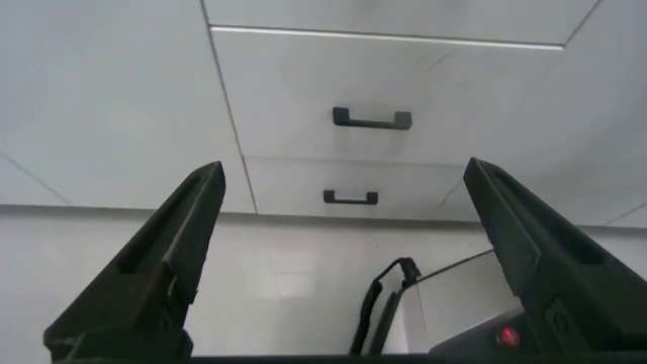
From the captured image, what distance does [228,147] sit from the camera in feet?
1.80

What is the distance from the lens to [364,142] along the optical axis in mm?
533

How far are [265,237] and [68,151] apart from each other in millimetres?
427

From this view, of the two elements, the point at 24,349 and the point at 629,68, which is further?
the point at 24,349

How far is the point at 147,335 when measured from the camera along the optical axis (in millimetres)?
71

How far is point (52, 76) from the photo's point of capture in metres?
0.42

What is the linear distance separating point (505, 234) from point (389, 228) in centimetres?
75.6

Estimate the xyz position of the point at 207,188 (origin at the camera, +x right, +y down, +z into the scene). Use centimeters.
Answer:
(-3.9, 0.1, 11.4)

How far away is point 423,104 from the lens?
0.46m

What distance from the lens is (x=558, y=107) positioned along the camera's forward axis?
1.499ft

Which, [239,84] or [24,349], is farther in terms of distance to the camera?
[24,349]

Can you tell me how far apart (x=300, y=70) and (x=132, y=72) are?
0.696 ft

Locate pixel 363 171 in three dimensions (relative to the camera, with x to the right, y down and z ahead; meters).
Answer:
(0.073, -0.027, 0.608)

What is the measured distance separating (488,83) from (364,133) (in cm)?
18.1

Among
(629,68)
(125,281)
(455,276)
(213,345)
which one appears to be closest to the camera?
(125,281)

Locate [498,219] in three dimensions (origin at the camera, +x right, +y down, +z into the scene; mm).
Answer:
(57, 11, 108)

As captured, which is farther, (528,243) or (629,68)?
(629,68)

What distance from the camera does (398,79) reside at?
424 mm

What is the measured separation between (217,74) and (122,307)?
1.304 ft

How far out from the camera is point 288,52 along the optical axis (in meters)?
0.39

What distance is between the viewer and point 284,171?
0.61 meters

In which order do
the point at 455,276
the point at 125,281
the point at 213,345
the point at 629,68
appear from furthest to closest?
1. the point at 213,345
2. the point at 455,276
3. the point at 629,68
4. the point at 125,281

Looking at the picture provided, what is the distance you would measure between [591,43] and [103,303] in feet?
1.64
